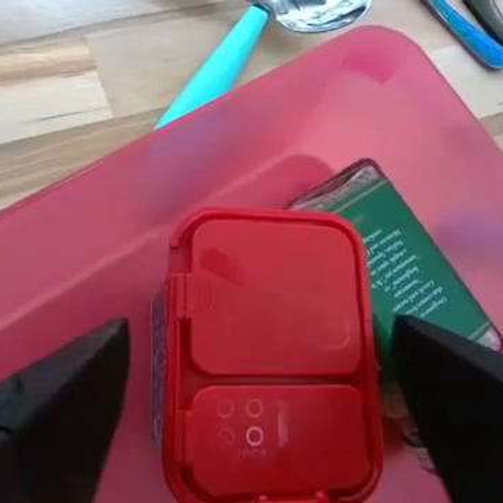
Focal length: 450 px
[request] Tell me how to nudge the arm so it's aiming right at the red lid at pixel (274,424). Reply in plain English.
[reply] Move the gripper 0.0 inches right and 0.4 inches down.
